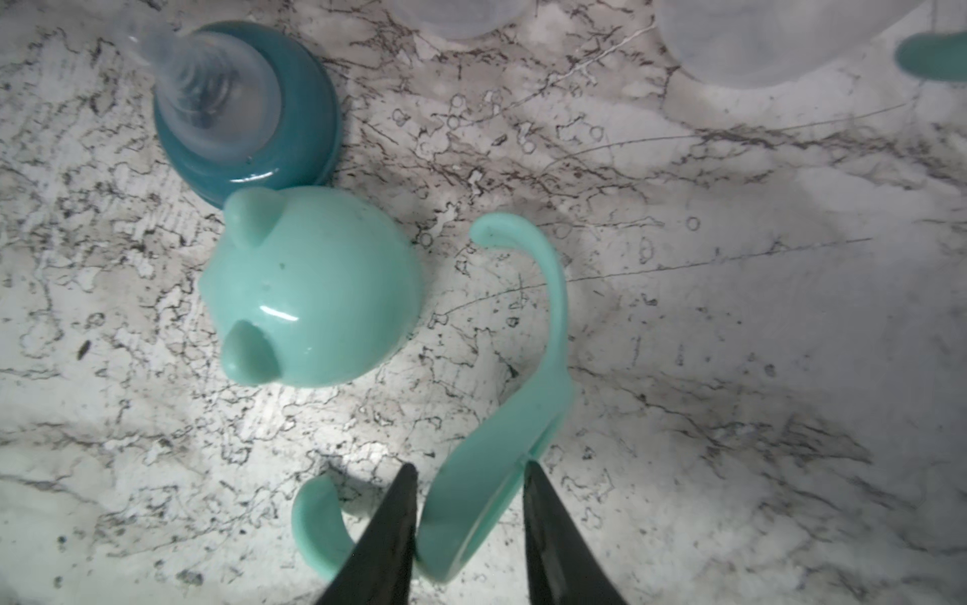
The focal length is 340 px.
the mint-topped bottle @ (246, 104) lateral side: Left.
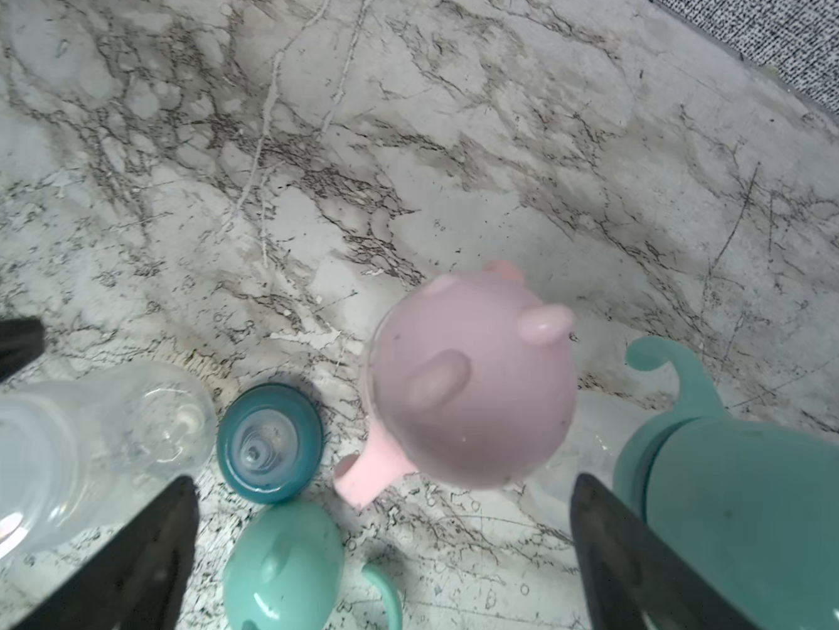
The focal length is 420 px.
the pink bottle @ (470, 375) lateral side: Right.
